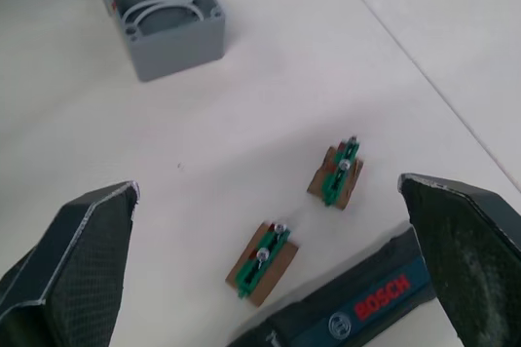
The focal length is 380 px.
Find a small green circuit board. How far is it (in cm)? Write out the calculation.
Pixel: (272, 243)
Opposite edges: (238, 292), (283, 225)
Span in the image = √((283 − 238)² + (292 − 225)²) = 81 px
Actual span ≈ 4.4 cm
Depth = focal length × actual span / span in the image = 380 × 4.4 / 81 = 20.6 cm
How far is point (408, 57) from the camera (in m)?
0.312
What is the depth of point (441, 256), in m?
0.085
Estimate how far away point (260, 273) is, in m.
0.213
